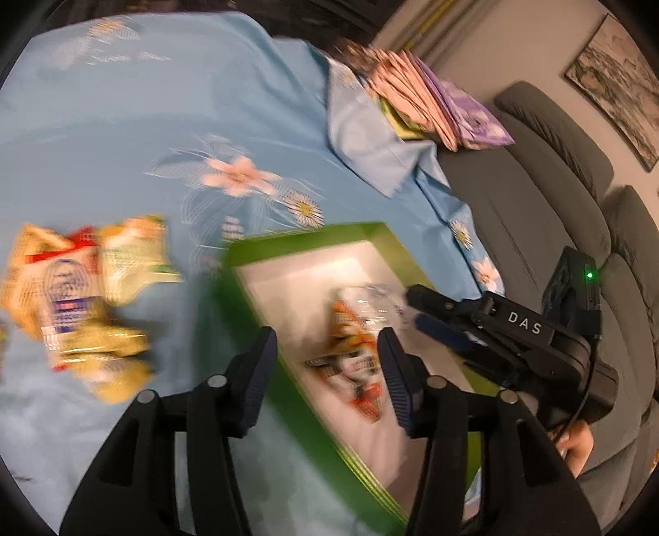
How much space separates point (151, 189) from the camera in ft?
0.775

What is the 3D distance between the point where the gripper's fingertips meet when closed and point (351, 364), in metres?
0.065

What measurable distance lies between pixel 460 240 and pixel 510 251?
0.546ft

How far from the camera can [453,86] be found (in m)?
0.685

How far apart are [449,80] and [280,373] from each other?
111.0 centimetres

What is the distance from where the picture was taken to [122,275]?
0.509 ft

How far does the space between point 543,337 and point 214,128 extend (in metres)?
0.498

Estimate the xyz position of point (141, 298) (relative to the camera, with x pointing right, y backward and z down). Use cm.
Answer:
(-16.3, -17.3, 2.4)

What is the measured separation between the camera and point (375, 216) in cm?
45.4

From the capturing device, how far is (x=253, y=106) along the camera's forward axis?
412 mm

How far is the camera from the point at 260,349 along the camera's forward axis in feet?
0.318

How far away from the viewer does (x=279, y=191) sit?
1.100 ft

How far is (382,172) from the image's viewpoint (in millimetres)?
513

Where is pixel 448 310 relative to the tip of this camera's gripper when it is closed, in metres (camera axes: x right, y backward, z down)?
(0.079, -0.024, -0.008)

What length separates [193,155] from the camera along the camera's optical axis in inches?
11.84

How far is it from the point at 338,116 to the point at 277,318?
46.8cm

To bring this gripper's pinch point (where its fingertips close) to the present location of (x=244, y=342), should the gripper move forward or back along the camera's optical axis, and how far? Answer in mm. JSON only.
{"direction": "forward", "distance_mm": 47}

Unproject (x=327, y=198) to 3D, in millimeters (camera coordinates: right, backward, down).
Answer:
(-5, -400, -116)

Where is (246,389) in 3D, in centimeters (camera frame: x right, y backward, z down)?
(-2.8, -7.4, 3.9)

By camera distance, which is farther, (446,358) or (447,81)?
(447,81)

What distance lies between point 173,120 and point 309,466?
1.685 feet

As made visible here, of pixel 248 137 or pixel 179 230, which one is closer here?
pixel 179 230

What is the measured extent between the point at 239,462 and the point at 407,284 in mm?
255

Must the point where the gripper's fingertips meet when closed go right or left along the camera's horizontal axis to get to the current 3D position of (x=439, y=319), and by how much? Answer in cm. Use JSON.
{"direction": "right", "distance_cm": 7.6}

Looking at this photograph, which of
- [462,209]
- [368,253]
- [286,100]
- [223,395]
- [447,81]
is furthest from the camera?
[447,81]

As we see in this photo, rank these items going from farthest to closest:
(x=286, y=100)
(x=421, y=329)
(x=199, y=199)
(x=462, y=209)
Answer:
(x=462, y=209) → (x=286, y=100) → (x=199, y=199) → (x=421, y=329)

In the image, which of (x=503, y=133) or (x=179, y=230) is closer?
(x=179, y=230)
